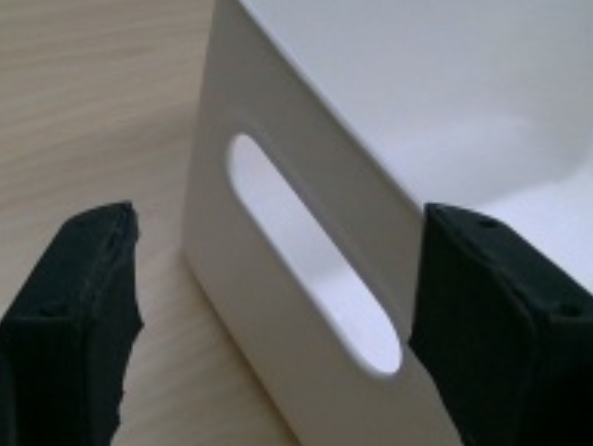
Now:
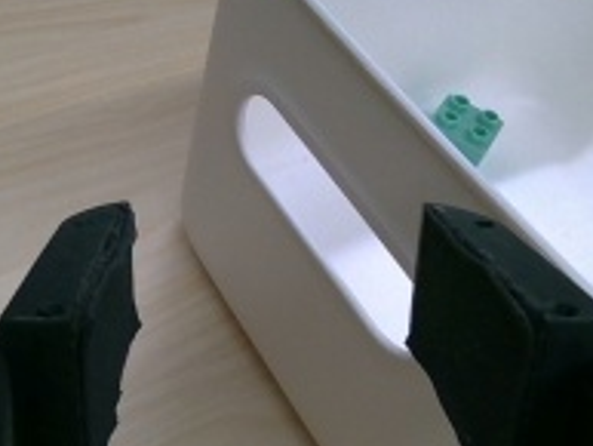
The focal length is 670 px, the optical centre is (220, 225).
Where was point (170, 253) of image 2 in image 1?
[172, 277]
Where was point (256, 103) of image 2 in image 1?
[242, 141]
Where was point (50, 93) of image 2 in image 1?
[58, 125]
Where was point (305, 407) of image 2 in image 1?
[299, 424]
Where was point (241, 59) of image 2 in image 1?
[227, 100]
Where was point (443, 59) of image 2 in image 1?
[435, 84]
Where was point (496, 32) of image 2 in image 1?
[486, 56]
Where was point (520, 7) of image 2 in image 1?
[509, 33]
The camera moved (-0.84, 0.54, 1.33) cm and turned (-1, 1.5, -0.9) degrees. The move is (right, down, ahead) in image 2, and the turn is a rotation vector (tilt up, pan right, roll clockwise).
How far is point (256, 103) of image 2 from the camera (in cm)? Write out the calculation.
Match in image 1: (242, 141)
Lens distortion: small
Corrected for the turn = (242, 141) rotated by (1, -1.5, 0.9) degrees = (226, 129)
Disparity in x = 226 - 256 = -30 px
Pixels from centre = 226 - 220 = 6 px
Depth = (focal length * move right - pixels from centre * move ahead) / disparity = (670 * (-0.84) - 6 * 1.33) / (-30) = (-562.8 - 7.98) / (-30) = -570.78 / (-30) = 19.0 cm
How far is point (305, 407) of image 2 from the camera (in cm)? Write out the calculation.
Match in image 1: (299, 424)
Lens distortion: small
Corrected for the turn = (299, 424) rotated by (1, -1.5, 0.9) degrees = (278, 412)
Disparity in x = 278 - 305 = -27 px
Pixels from centre = 278 - 220 = 58 px
Depth = (focal length * move right - pixels from centre * move ahead) / disparity = (670 * (-0.84) - 58 * 1.33) / (-27) = (-562.8 - 77.14) / (-27) = -639.94 / (-27) = 23.7 cm
